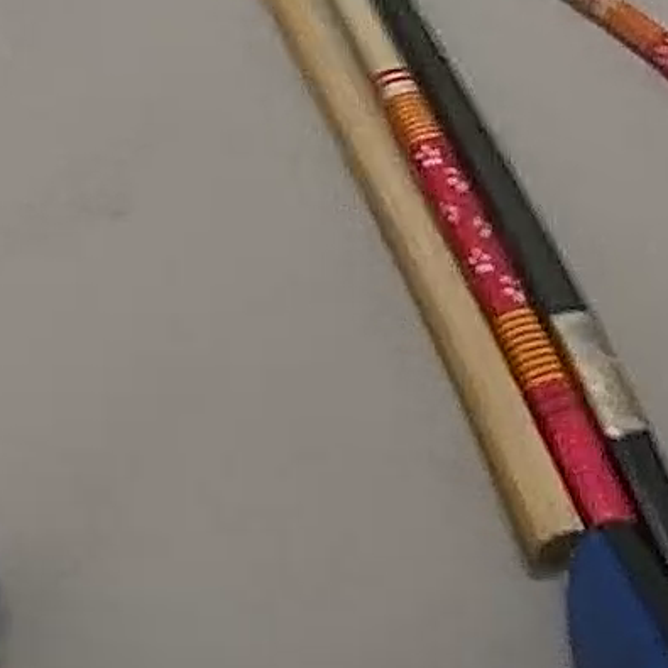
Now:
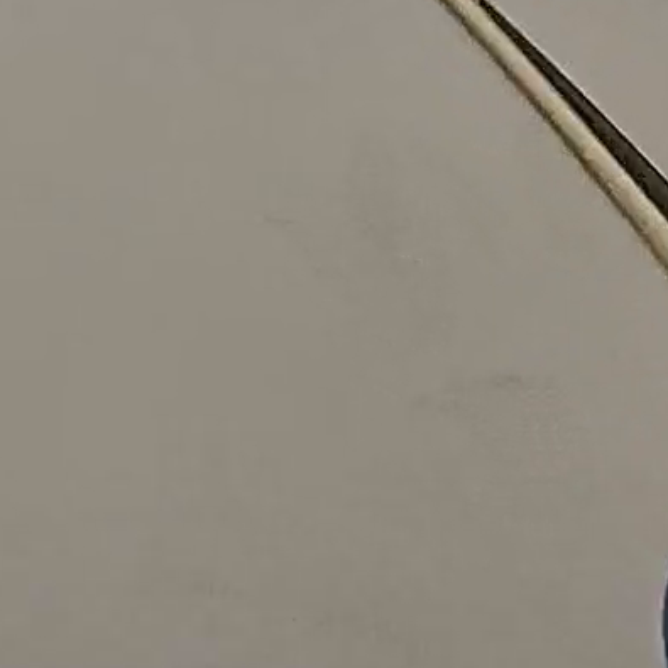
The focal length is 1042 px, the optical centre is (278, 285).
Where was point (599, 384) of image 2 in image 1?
[267, 186]
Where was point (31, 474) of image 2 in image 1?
out of view
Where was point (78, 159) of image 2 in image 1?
out of view
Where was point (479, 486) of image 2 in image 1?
[102, 355]
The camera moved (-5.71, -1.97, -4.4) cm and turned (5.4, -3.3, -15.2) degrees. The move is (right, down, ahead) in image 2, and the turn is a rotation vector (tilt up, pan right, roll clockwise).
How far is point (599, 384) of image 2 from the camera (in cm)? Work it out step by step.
In image 1: (267, 186)
Lens distortion: too large to triangulate
Estimated depth: about 21.0 cm
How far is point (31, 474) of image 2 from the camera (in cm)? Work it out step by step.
In image 1: out of view, so can't triangulate
Estimated depth: about 17.7 cm
